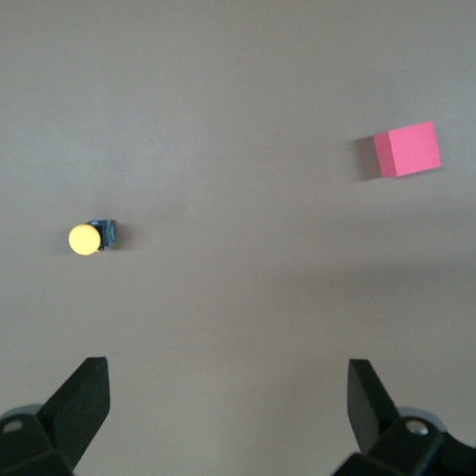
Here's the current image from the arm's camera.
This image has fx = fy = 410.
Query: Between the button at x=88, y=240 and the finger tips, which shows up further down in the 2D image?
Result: The finger tips
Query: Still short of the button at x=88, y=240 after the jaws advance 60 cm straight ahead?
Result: No
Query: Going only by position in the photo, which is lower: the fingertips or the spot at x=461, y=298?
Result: The fingertips
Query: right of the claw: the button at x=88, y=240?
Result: No
